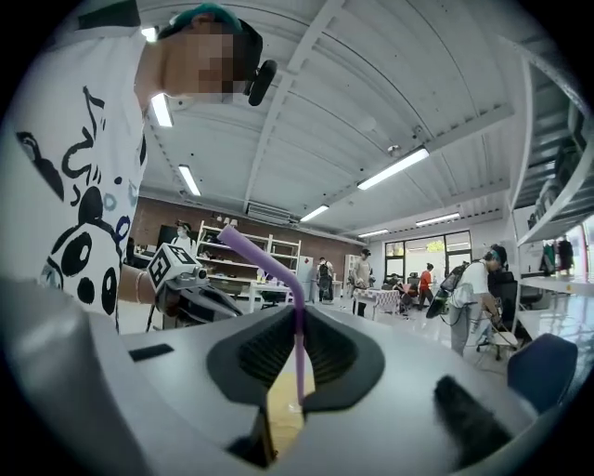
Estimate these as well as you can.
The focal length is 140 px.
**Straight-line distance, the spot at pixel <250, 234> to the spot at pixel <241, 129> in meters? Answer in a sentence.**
That's roughly 3.54 meters.

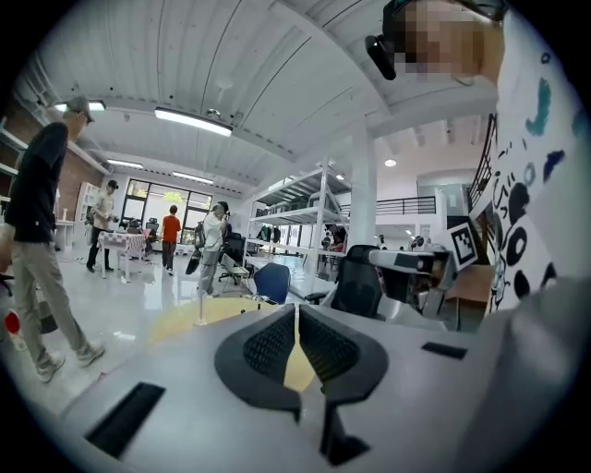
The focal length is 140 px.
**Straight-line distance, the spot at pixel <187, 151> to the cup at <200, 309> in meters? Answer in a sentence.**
That's roughly 4.04 meters.

